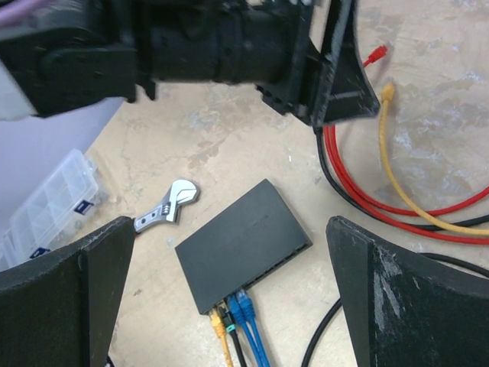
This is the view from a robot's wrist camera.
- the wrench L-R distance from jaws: Left: 76 millimeters
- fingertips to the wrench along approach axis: 253 millimeters
